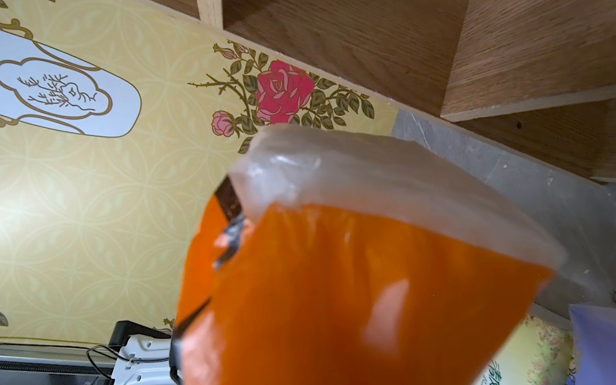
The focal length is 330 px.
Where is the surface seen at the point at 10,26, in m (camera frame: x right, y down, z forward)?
(-0.480, -0.251, 0.570)

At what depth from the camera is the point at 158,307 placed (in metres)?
0.740

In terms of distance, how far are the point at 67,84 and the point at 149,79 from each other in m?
0.132

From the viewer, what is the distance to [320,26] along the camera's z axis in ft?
0.659

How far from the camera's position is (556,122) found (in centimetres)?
24.1

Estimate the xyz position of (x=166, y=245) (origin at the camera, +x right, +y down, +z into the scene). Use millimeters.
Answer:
(-291, 105, 707)

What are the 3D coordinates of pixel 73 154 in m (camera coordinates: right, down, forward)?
(-0.428, -0.065, 0.636)

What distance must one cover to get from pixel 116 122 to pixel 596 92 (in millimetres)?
701

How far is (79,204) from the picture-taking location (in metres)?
0.659

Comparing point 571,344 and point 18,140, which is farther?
point 18,140

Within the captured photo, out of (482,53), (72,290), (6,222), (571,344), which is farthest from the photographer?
(72,290)

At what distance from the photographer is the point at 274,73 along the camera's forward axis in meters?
0.665

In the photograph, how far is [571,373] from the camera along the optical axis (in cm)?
20.9

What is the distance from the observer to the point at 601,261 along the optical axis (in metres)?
0.246

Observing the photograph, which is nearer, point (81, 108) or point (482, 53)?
point (482, 53)

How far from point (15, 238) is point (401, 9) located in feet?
2.541

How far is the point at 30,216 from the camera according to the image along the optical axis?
648mm

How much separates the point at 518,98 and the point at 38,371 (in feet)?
2.906

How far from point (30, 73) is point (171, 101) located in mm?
220

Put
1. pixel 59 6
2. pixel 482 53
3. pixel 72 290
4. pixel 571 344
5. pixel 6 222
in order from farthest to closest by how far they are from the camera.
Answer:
1. pixel 72 290
2. pixel 6 222
3. pixel 59 6
4. pixel 571 344
5. pixel 482 53

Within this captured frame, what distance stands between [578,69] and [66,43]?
0.724 m

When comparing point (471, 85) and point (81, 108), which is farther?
point (81, 108)

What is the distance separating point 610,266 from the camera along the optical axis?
0.786 feet
